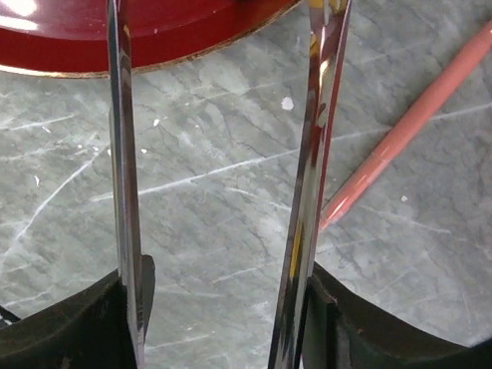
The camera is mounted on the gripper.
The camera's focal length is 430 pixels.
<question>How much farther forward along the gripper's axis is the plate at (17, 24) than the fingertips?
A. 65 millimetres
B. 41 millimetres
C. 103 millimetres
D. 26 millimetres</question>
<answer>C.</answer>
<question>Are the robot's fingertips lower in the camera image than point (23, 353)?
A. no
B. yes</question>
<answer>A.</answer>
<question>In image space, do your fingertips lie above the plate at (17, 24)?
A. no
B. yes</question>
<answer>A.</answer>
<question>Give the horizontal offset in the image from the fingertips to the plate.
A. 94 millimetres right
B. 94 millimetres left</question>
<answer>B.</answer>
